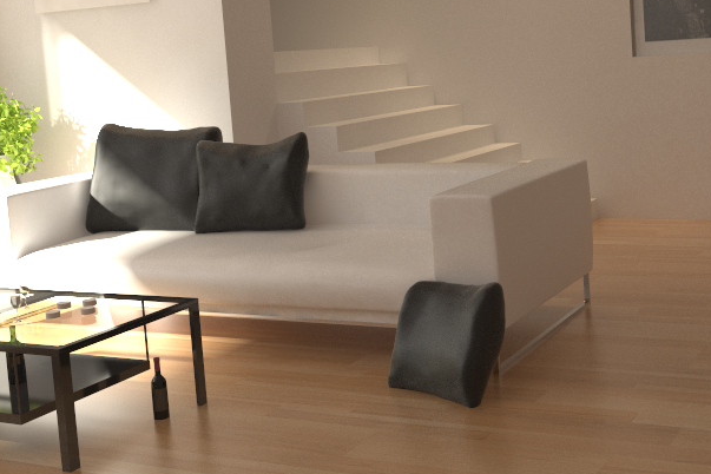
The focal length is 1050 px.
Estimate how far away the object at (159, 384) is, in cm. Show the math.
Opposite edges: (156, 356), (162, 419)
Actual size: about 24.4 cm
Size in the image = sqrt((162 - 156)^2 + (419 - 356)^2) = 63 px
Depth = focal length * actual size / size in the image = 1050 * 24.4 / 63 = 406.7 cm
